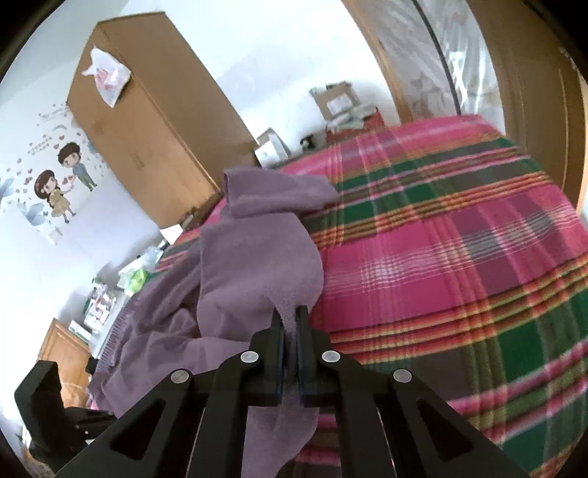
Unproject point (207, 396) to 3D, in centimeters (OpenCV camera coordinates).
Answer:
(-2.9, 4.9, 6.2)

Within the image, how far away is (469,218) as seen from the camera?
17.1cm

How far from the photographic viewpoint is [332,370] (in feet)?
0.230

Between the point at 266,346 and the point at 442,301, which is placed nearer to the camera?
the point at 266,346

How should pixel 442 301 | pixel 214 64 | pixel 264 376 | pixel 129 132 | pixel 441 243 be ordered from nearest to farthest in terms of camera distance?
pixel 264 376 < pixel 442 301 < pixel 441 243 < pixel 129 132 < pixel 214 64

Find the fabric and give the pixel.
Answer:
(257, 265)

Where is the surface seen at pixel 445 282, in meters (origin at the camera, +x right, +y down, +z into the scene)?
(0.121, 0.024, 0.150)

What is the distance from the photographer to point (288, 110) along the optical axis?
121.6 cm

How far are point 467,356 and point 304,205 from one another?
9.63 inches

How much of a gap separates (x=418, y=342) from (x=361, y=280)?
0.258 feet

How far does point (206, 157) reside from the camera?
3.514 feet

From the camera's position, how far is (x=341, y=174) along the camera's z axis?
35.2 centimetres

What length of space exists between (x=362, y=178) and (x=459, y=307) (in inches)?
9.36

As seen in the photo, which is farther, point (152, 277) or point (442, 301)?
point (152, 277)

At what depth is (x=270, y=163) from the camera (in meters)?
1.382

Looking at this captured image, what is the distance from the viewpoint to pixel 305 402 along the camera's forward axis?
0.212ft

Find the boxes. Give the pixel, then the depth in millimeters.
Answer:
(340, 105), 988 millimeters

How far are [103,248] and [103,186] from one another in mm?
456

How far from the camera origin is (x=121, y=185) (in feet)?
4.307
